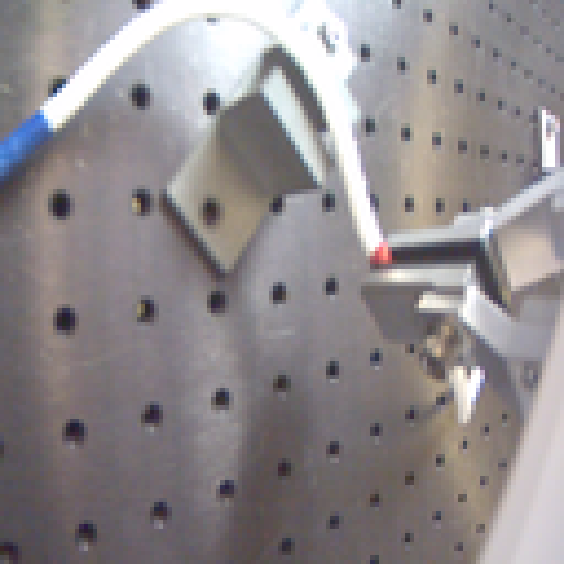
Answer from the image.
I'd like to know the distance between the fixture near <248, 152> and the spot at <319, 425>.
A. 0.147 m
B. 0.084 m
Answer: B
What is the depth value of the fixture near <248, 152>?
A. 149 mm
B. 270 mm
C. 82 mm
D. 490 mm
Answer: A
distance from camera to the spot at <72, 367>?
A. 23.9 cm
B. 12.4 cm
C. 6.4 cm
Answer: B
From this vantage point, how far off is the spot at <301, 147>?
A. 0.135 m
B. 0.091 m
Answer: A
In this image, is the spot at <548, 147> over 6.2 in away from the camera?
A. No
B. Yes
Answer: B
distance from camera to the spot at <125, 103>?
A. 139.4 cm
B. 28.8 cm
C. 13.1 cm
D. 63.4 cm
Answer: C
